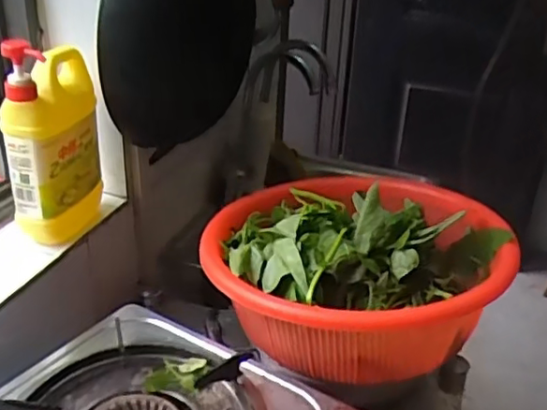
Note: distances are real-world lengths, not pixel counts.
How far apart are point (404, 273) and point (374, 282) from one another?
1.64 inches

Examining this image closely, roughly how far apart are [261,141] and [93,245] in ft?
1.910

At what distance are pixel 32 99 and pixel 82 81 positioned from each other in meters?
0.090

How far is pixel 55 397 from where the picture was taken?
0.630 m

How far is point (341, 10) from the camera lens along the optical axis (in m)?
2.802

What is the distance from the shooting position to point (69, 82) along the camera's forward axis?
0.786m

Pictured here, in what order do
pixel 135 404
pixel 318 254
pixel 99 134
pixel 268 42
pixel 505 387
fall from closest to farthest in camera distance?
pixel 135 404 < pixel 318 254 < pixel 99 134 < pixel 268 42 < pixel 505 387

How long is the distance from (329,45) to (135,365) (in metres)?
2.111

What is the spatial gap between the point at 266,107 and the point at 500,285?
0.704 metres

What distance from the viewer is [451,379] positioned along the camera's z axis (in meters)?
0.801

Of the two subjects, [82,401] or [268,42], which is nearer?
[82,401]

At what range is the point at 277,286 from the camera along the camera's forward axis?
67.6 cm

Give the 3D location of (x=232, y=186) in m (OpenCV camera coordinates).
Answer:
(-0.079, -0.036, 1.200)

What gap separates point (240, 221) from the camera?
31.91 inches

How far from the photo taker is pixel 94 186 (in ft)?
2.815

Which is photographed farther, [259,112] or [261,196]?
[259,112]

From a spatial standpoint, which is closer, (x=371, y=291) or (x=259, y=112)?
(x=371, y=291)

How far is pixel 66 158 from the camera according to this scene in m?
0.758

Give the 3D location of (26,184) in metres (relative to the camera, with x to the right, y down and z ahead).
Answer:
(-0.293, -0.024, 0.740)

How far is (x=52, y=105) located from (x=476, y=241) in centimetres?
53.7

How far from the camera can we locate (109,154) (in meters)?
0.837

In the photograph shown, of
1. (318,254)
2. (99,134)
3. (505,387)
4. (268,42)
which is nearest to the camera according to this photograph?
(318,254)

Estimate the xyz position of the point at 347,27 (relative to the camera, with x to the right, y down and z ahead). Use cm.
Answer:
(33.3, -80.4, 275.0)
